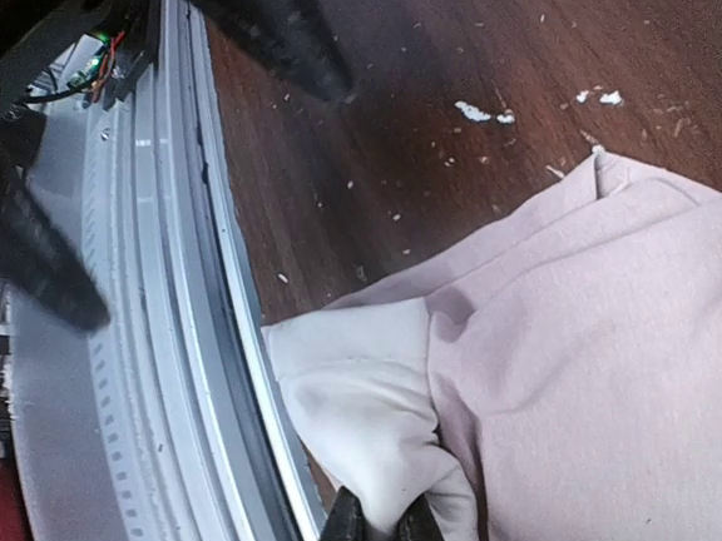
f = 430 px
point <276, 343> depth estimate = 3.6 inches
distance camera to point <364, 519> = 2.9 inches
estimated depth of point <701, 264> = 2.5 inches
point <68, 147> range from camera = 13.7 inches
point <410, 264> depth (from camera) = 4.4 inches
